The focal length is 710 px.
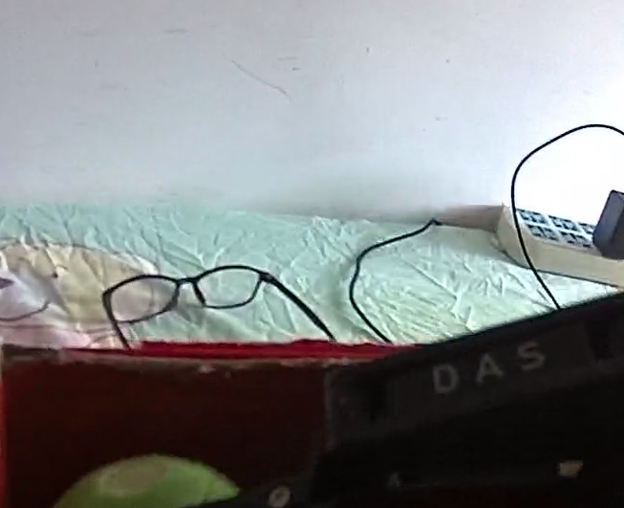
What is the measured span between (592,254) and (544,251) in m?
0.057

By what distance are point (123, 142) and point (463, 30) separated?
32.9cm

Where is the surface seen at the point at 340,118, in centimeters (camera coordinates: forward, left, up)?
(66.0, -2.6, 12.8)

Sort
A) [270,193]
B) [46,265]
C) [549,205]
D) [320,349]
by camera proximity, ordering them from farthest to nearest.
1. [549,205]
2. [270,193]
3. [46,265]
4. [320,349]

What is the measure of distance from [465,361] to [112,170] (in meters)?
0.541

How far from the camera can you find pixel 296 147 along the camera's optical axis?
0.659 metres

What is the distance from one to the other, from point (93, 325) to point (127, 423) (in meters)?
0.234

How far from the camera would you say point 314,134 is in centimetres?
65.9

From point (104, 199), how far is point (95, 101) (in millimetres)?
92

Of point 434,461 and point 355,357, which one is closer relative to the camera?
point 434,461

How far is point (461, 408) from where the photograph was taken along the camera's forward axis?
111 millimetres

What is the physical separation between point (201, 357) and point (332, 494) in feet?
0.360

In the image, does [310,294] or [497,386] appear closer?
[497,386]

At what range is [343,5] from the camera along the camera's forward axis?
1.985 ft

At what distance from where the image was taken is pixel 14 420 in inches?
8.34

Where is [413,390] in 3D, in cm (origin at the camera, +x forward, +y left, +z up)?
(11.7, -1.7, -2.3)

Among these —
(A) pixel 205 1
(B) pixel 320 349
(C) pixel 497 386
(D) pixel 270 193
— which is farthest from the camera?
(D) pixel 270 193

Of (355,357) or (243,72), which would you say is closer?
(355,357)

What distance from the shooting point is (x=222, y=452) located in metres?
0.243

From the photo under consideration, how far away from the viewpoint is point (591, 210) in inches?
32.09

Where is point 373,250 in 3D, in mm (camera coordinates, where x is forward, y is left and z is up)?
(656, -56, 4)

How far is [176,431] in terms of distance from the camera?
23.3cm

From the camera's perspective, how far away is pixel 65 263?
0.513 metres
